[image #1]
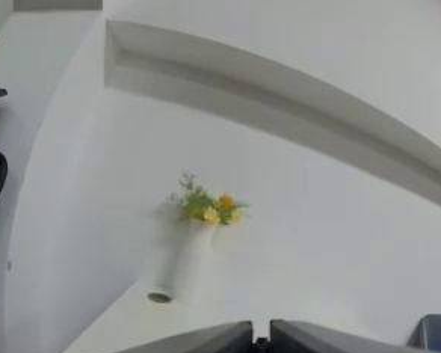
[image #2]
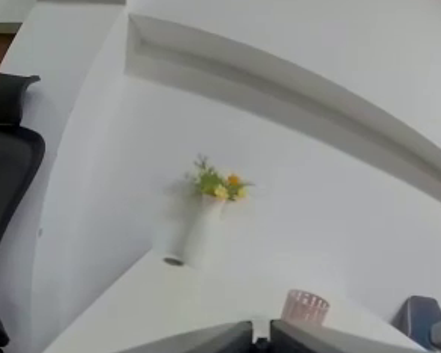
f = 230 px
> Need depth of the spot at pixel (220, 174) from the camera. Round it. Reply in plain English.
I'd say 0.80 meters.
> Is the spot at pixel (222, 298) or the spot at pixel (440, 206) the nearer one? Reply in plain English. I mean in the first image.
The spot at pixel (222, 298).
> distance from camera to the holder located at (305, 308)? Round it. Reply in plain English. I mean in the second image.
Maybe 0.33 meters.
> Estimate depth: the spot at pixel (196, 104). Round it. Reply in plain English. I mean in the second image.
The depth is 0.82 meters.
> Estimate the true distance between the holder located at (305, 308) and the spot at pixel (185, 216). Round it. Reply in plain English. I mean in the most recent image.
About 0.53 meters.
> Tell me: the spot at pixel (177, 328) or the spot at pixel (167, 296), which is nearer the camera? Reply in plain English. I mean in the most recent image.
Going with the spot at pixel (177, 328).
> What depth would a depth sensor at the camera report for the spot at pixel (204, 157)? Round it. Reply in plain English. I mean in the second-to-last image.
About 0.72 meters from the camera.
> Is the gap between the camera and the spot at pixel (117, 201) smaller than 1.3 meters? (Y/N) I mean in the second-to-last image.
Y
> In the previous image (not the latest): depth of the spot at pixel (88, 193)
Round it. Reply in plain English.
Its depth is about 0.68 meters.
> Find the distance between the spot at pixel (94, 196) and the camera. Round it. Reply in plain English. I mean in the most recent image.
That's 0.78 meters.
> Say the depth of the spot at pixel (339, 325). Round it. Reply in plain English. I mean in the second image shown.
The depth is 0.48 meters.
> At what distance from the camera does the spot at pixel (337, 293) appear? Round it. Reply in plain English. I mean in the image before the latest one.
0.66 meters, roughly.
